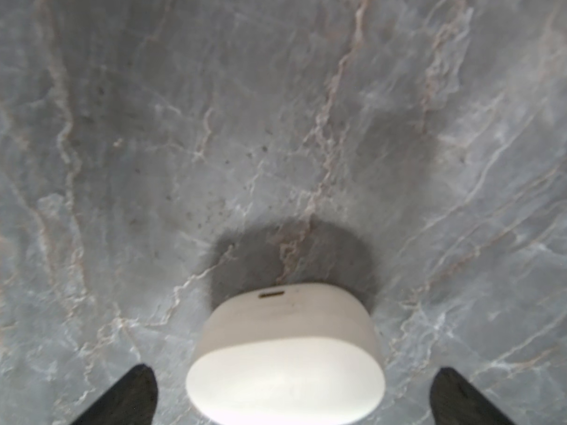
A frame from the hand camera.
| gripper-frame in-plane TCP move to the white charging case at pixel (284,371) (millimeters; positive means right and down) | (-2, -10) |
